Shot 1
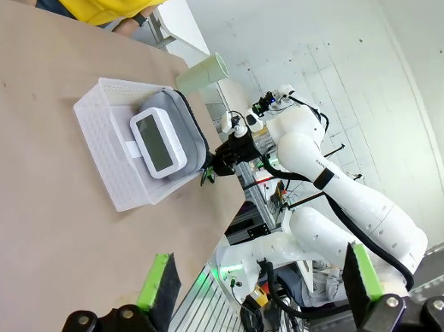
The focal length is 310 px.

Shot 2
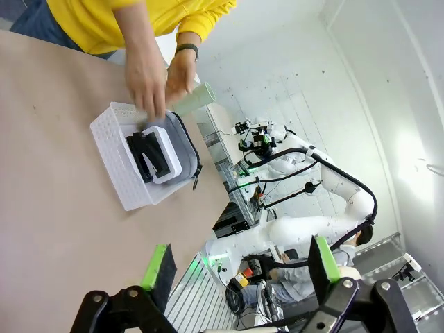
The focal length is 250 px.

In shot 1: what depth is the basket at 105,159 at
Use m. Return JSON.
{"result_m": 0.47}
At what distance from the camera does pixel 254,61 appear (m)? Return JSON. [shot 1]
{"result_m": 3.43}
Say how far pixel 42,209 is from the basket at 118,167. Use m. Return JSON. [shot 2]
{"result_m": 0.19}
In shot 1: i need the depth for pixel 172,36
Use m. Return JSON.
{"result_m": 1.22}
